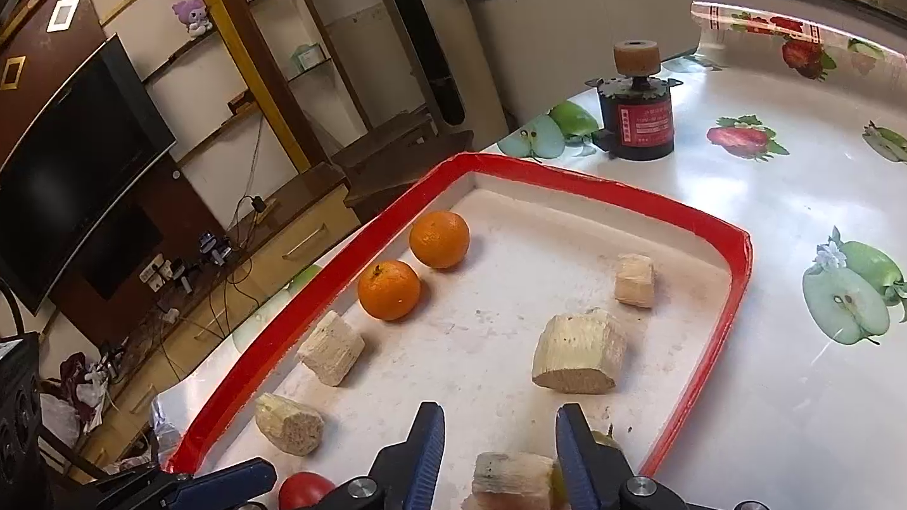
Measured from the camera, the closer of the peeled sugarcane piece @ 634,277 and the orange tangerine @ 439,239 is the peeled sugarcane piece.
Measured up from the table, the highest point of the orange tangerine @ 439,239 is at 4.1cm.
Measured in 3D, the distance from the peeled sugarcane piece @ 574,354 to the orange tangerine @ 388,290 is 10.9cm.
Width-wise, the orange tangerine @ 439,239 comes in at 3.5cm.
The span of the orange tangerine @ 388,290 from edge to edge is 3.5cm.
